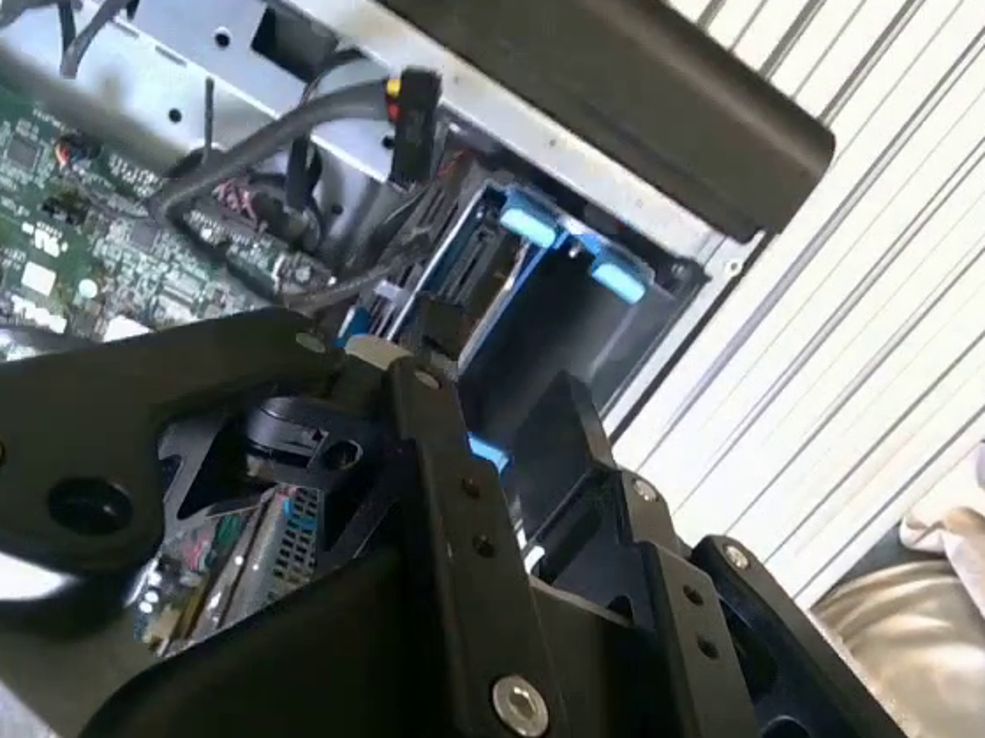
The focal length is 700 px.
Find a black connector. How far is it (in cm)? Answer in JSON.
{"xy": [420, 94], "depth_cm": 14.4}
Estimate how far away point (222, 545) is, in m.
0.327
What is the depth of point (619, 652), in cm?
8.6
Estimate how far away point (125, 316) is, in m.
0.340
